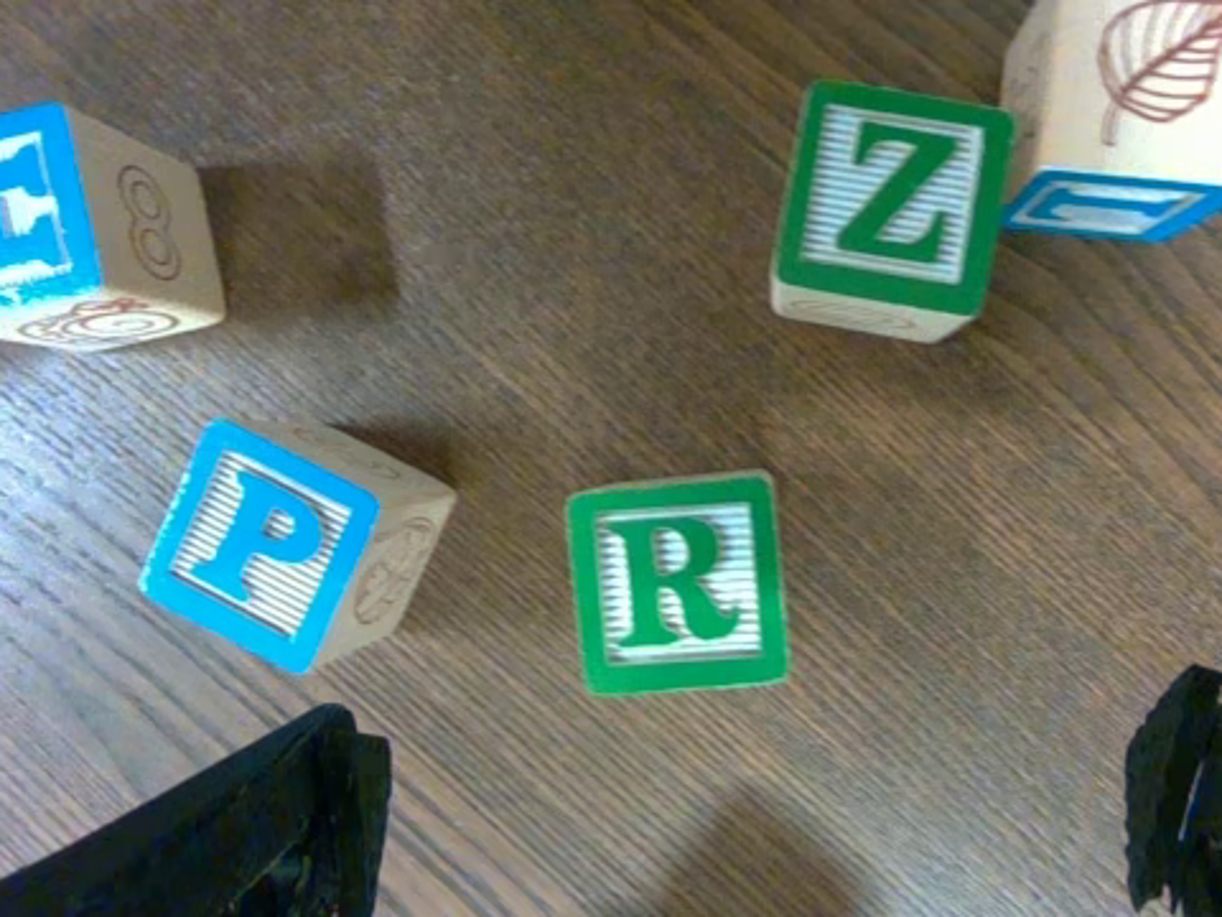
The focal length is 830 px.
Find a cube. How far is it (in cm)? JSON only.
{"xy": [892, 212], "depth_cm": 11.9}
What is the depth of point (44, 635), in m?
0.159
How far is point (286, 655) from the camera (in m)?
0.125
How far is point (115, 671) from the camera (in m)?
0.159
